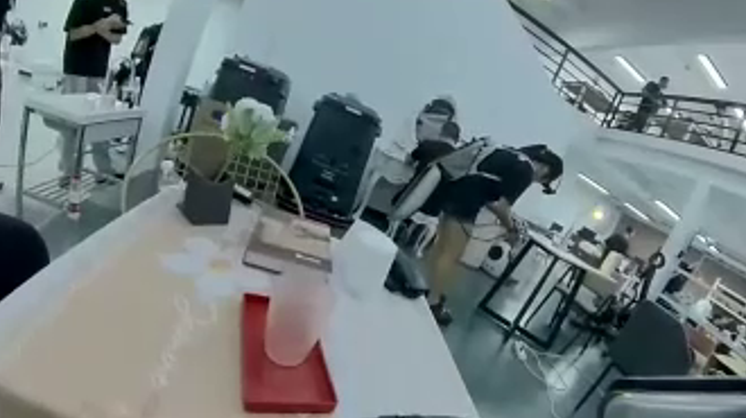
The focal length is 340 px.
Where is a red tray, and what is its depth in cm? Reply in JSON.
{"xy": [270, 385], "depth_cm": 35.9}
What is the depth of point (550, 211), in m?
4.724
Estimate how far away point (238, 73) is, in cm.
231.3
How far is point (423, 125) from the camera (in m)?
3.515
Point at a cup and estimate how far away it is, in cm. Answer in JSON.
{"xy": [299, 301], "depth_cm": 38.6}
